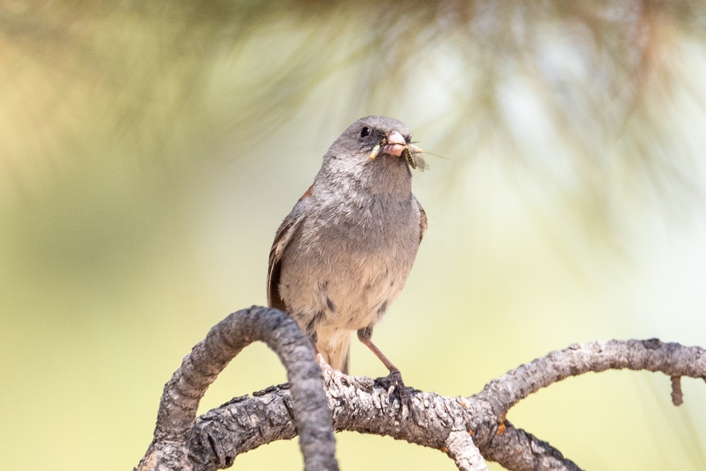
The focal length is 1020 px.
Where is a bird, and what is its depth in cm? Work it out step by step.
Position in the image: (349, 241)
Edge pixels: (324, 360), (383, 117)
Apparent span = sqrt((383 - 324)**2 + (360 - 117)**2) = 250 px
Real span ~ 10.5 cm
Depth = focal length * real span / apparent span = 1020 * 10.5 / 250 = 42.8 cm
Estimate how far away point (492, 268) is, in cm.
41.3
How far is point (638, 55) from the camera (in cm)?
35.4
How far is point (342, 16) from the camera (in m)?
0.35
